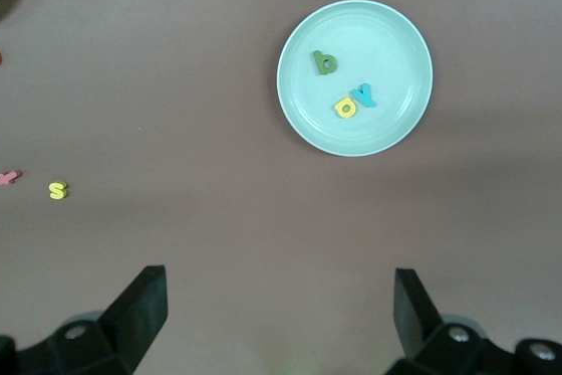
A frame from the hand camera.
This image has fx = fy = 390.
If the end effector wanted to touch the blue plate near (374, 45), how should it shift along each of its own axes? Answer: 99 mm to the right / 135 mm up / 355 mm forward
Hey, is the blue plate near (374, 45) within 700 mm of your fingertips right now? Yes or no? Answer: Yes
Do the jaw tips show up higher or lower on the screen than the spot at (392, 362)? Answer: Higher
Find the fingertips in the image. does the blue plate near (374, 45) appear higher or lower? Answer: Higher
